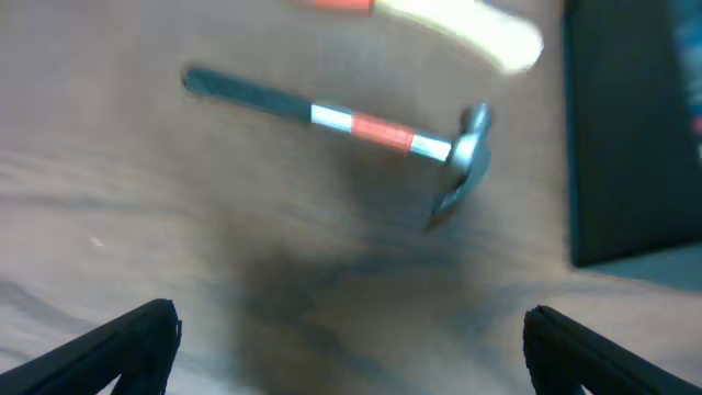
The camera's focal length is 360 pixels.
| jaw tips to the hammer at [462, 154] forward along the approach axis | 11 cm |
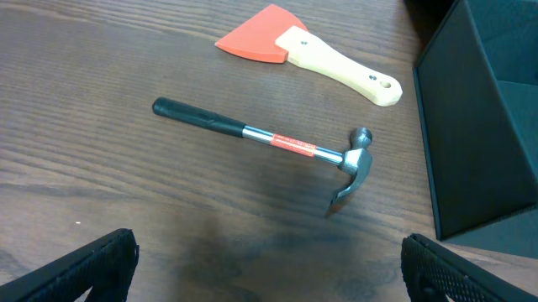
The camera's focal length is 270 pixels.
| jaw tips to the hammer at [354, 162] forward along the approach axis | 11 cm |
